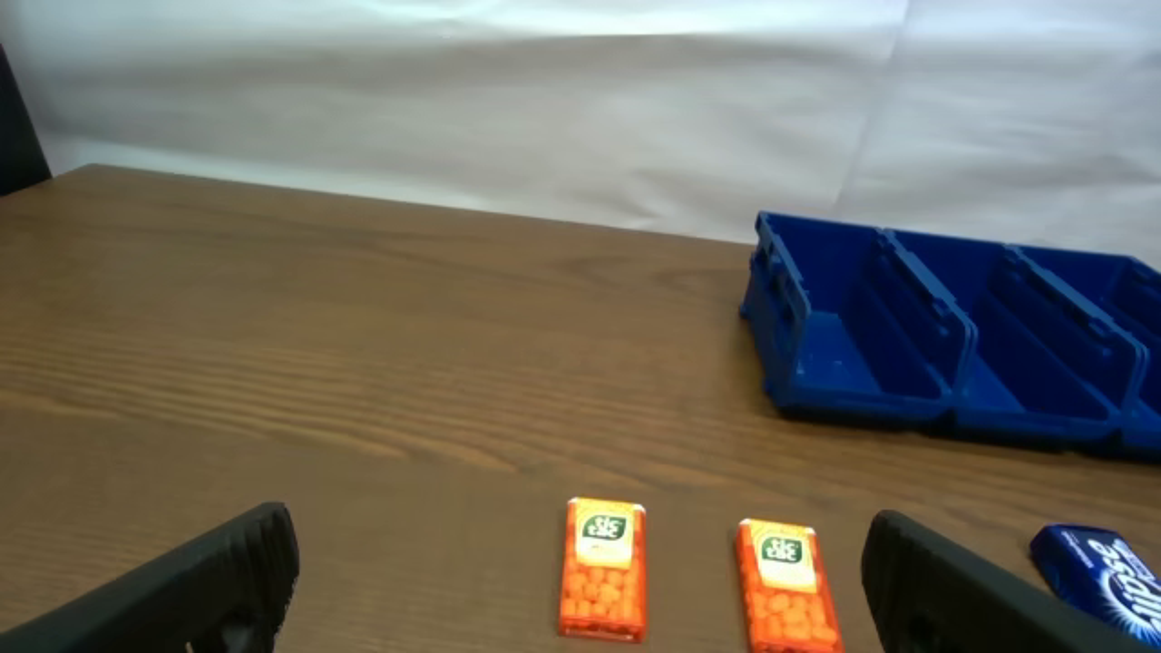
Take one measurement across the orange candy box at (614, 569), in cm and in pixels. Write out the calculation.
Physical size ≈ 3.6 cm
Opposite edges: (564, 567), (644, 571)
Apparent size = sqrt((644 - 564)^2 + (571 - 567)^2) = 80 px
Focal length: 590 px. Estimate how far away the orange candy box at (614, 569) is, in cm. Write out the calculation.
Depth = focal length * physical size / apparent size = 590 * 3.6 / 80 = 26.6 cm
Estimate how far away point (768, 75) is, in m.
0.514
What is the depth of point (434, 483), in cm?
31.3
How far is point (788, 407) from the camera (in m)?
0.370
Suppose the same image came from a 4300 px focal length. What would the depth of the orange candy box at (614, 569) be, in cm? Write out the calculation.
Depth = focal length * physical size / apparent size = 4300 * 3.6 / 80 = 193.5 cm
